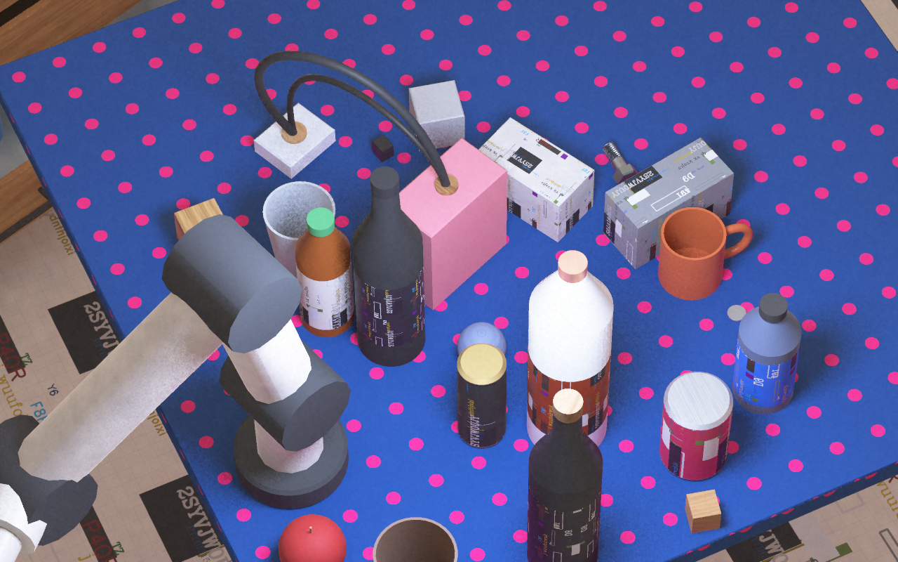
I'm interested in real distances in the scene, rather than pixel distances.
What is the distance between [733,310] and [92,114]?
79.1 cm

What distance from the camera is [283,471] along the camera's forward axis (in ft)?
11.450

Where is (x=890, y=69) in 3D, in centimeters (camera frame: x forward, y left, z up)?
(384.1, -52.3, 25.1)

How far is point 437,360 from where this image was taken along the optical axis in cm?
361.2

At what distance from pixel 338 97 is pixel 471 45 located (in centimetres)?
17.5

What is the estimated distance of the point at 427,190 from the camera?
3569 millimetres

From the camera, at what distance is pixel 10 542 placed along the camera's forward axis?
10.994 ft

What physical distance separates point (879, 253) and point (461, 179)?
0.496 meters

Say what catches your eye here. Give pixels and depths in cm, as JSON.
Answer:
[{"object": "block", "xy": [382, 148], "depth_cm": 375.5}, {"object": "coin", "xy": [736, 312], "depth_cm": 364.3}]

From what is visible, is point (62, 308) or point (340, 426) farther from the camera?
point (62, 308)

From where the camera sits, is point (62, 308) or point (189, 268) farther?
point (62, 308)

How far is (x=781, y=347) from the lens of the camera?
3.471 m

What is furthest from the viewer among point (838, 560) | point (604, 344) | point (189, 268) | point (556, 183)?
point (838, 560)

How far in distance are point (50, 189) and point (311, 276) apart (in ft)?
1.284

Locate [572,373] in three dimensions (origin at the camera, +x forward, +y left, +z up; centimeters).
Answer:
(339.7, -13.0, -9.7)

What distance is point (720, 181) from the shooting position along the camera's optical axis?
143.80 inches

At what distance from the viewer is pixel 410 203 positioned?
3.559 m

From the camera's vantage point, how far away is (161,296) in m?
3.666
